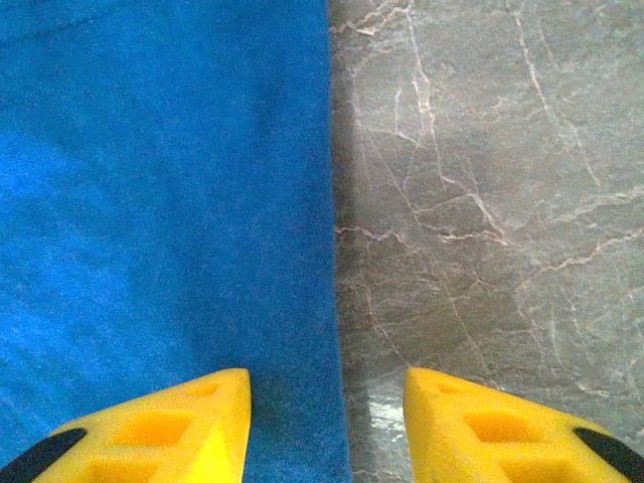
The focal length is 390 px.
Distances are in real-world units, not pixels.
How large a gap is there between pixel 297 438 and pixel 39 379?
94 millimetres

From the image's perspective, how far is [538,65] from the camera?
8.7 cm

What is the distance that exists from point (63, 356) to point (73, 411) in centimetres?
2.0

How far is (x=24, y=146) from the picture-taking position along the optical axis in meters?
0.121

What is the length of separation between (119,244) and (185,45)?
6.1 centimetres

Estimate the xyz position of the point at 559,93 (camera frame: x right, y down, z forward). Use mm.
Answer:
(52, -32, 87)

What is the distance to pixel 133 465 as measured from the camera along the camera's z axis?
0.189 ft

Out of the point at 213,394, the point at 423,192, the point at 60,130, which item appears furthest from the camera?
the point at 60,130

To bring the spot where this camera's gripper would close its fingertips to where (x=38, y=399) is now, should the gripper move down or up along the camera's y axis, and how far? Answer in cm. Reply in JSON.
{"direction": "down", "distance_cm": 2.2}

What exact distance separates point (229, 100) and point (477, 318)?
0.086 meters

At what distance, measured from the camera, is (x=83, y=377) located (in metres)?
0.131

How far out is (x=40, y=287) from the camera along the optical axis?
0.129 metres

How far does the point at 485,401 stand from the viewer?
72 mm

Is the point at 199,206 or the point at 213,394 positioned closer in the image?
the point at 213,394

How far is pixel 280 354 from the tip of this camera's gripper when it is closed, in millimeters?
23

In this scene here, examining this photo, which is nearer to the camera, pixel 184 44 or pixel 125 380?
pixel 184 44

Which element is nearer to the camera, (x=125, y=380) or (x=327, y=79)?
(x=327, y=79)

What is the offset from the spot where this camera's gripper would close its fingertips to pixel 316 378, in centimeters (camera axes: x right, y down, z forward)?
(-0.3, 0.4, 1.7)

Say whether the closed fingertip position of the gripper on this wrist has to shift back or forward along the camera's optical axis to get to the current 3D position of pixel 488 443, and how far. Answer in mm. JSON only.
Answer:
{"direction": "back", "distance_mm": 34}

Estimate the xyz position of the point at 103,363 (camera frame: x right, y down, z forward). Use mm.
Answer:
(-73, 41, 128)

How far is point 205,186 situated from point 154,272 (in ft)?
0.104

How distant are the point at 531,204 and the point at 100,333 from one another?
132 millimetres

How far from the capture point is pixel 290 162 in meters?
0.103

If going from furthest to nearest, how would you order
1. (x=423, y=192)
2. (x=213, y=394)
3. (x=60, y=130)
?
(x=60, y=130), (x=423, y=192), (x=213, y=394)

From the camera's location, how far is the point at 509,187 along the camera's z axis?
0.092m

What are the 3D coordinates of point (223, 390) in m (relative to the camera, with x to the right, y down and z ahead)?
(-0.020, 0.030, 0.078)

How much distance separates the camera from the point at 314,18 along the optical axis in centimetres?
9.6
